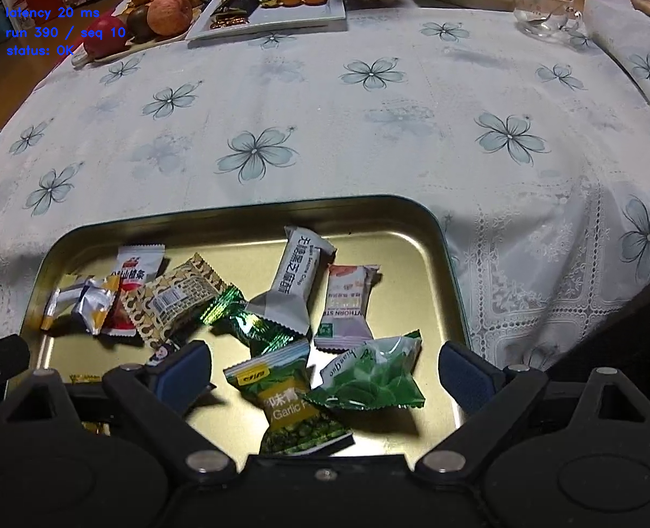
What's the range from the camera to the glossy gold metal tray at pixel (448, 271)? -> 242 millimetres
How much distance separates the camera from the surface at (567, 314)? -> 297 millimetres
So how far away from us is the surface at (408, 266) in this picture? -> 279 millimetres
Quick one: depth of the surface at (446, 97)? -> 402 millimetres
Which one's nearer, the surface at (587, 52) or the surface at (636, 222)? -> the surface at (636, 222)
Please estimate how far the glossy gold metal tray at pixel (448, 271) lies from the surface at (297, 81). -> 315 millimetres
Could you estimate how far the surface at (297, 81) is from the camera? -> 440 millimetres
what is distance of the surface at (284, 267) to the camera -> 261 millimetres
